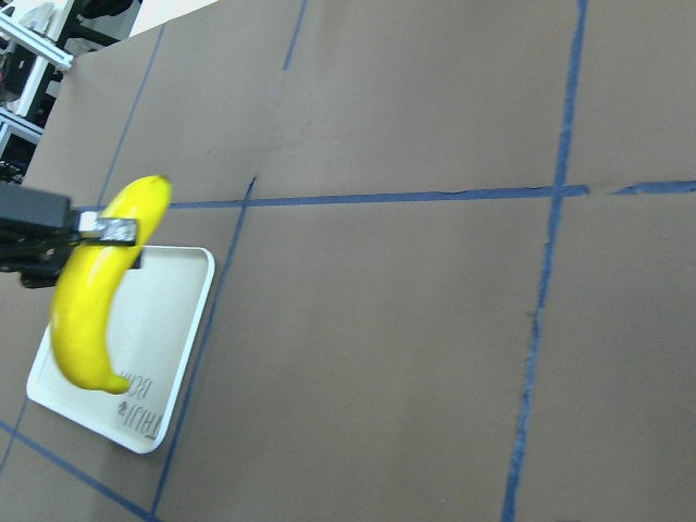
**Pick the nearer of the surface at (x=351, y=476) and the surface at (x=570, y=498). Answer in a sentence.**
The surface at (x=570, y=498) is closest.

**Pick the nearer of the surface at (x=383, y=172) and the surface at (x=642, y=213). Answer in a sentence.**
The surface at (x=642, y=213) is closest.

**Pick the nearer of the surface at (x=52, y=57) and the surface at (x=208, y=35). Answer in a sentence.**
The surface at (x=208, y=35) is closest.

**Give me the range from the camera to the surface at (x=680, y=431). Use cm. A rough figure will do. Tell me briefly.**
Close to 33 cm.

